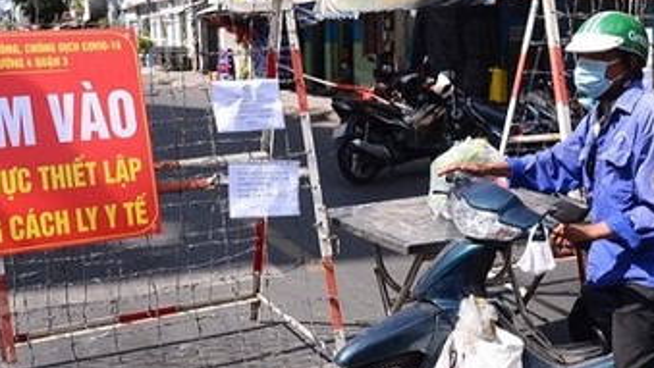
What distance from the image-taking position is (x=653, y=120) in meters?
3.02

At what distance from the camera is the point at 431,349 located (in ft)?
10.9

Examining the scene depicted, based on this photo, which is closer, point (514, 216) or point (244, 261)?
point (514, 216)

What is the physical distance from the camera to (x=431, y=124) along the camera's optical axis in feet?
37.8

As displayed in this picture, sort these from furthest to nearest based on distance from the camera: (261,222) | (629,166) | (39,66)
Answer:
(261,222) → (39,66) → (629,166)

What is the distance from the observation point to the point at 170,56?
5.54 meters

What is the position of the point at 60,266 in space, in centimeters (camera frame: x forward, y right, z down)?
(748, -208, 65)

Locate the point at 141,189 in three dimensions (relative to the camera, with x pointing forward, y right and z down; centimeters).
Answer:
(401, -78, 3)

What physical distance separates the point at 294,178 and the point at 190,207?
5.41 m

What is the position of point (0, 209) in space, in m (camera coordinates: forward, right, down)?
(3.77, -1.28, 0.10)

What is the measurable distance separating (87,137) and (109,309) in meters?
2.54

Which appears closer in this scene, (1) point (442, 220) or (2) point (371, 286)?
(1) point (442, 220)

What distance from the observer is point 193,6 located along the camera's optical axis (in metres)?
4.78

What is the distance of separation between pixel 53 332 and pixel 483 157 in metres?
2.83

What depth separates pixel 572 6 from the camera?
290 inches

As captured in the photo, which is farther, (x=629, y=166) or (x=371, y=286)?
(x=371, y=286)

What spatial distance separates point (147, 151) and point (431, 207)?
122 centimetres

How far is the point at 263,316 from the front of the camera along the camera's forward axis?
5.83 m

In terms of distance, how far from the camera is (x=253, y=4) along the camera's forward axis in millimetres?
4679

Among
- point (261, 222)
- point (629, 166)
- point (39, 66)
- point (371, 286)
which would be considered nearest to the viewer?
point (629, 166)

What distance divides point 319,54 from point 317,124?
10578 mm

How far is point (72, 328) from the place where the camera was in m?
5.32

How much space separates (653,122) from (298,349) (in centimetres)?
272
